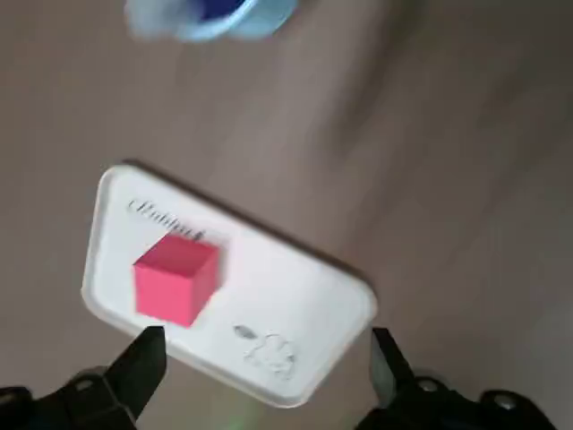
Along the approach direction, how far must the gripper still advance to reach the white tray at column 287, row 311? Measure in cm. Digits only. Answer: 22.3
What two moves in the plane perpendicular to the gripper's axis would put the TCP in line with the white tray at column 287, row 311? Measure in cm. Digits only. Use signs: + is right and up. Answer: 0.4, -8.0
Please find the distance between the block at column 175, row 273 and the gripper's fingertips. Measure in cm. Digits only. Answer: 19.3
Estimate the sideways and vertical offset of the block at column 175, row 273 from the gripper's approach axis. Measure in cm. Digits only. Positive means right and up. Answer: -9.9, -2.1
